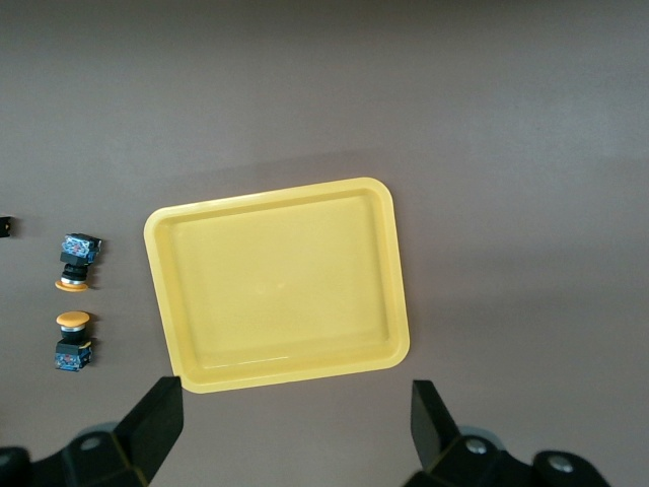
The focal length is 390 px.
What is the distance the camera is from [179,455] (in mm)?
596

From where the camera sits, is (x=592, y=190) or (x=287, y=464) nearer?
(x=592, y=190)

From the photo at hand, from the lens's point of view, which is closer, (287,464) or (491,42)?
(491,42)

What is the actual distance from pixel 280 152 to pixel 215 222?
133mm

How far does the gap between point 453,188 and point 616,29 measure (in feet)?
0.948

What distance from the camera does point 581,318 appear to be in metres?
0.560

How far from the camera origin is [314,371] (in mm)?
557

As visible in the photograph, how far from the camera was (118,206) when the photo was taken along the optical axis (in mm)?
547

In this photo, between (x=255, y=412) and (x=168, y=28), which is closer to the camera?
(x=168, y=28)

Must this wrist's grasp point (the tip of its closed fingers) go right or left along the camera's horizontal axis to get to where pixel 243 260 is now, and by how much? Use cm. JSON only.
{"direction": "left", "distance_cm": 10.6}

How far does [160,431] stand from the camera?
129mm

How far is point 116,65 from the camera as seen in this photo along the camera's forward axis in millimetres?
522

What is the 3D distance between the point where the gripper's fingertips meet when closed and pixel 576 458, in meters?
0.099

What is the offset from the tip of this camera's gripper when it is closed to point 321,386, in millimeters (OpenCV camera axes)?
(3, 148, 414)

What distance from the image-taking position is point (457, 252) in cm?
54.9

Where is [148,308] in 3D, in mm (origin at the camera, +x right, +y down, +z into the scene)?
(-259, 93, 567)

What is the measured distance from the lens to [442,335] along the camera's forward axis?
1.854ft

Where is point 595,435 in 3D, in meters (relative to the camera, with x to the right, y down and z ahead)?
(0.403, 0.286, 0.583)

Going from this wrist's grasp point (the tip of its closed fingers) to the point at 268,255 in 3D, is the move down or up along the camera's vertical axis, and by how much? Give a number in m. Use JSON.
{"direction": "up", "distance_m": 0.046}

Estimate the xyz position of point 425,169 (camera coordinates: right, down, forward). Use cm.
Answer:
(13.4, -10.3, 53.5)

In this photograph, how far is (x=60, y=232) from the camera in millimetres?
553

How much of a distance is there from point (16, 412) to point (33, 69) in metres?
0.500

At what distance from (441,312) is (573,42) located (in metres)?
0.401

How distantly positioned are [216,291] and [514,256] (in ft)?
1.393

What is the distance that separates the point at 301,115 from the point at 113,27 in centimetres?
27.5
